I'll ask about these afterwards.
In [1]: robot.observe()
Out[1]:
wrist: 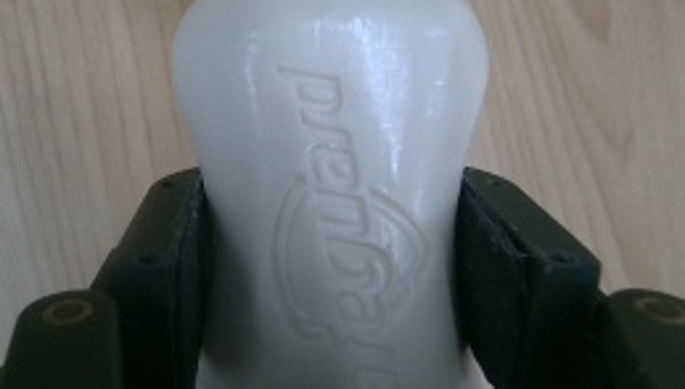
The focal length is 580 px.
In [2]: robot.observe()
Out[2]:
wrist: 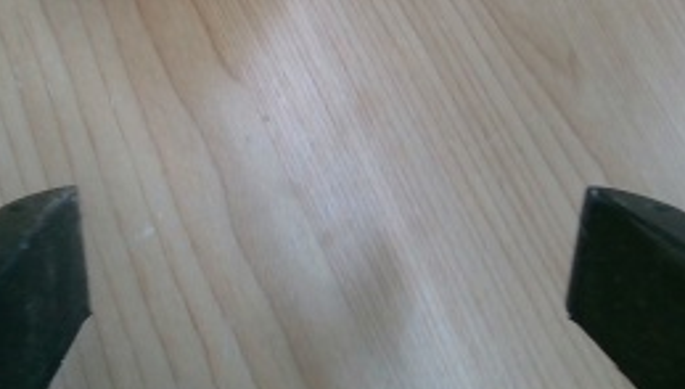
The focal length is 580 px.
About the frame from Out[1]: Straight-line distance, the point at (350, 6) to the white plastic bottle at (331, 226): 32 millimetres.
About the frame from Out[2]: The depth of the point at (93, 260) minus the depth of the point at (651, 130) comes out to -35 millimetres.
